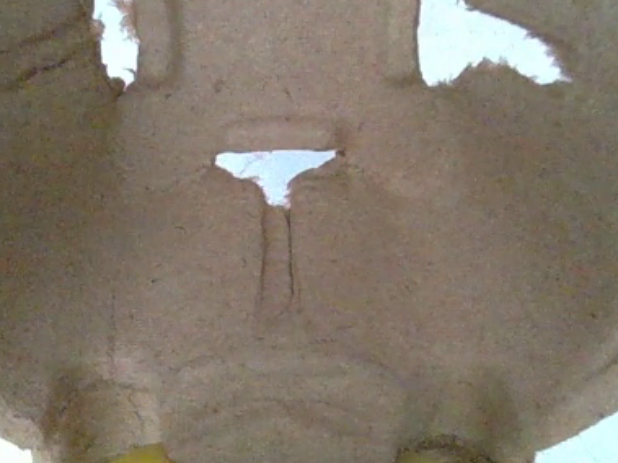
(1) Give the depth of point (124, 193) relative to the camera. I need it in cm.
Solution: 9.8 cm
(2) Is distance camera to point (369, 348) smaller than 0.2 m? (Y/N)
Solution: Y
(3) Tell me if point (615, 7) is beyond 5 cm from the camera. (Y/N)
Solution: Y
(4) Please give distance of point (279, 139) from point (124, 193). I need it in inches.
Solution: 1.0 in
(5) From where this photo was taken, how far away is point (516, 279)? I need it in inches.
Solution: 3.4 in
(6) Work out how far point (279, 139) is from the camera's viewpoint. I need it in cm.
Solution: 10.6 cm
